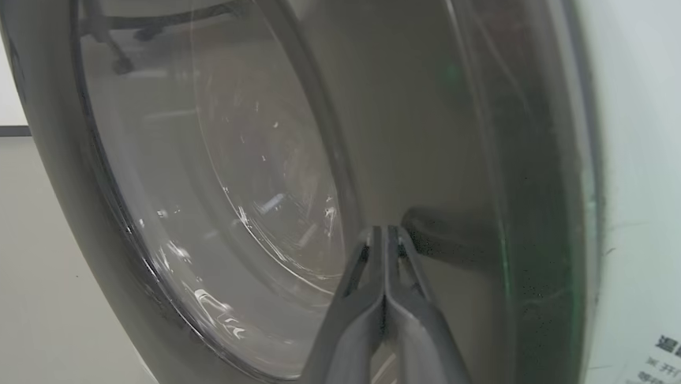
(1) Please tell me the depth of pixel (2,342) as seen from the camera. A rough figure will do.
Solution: 28 inches
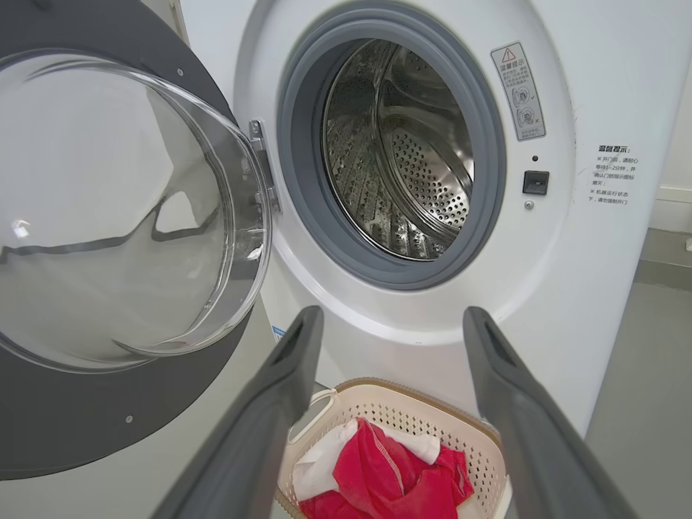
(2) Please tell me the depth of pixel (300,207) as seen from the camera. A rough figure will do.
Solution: 22 inches
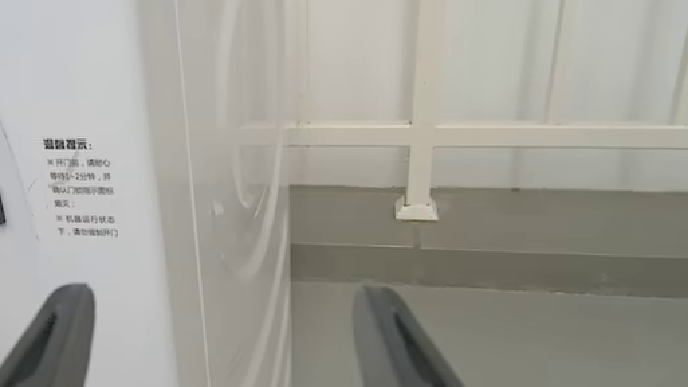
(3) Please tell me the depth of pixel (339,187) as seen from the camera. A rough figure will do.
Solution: 50 inches
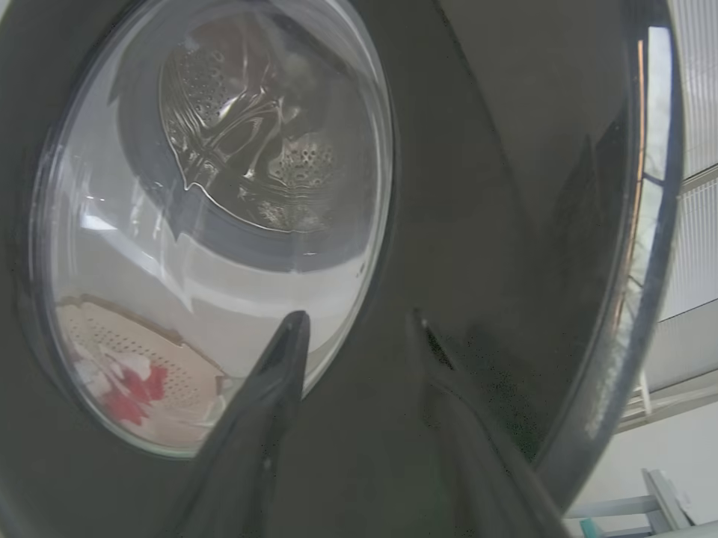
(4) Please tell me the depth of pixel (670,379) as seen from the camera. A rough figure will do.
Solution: 86 inches
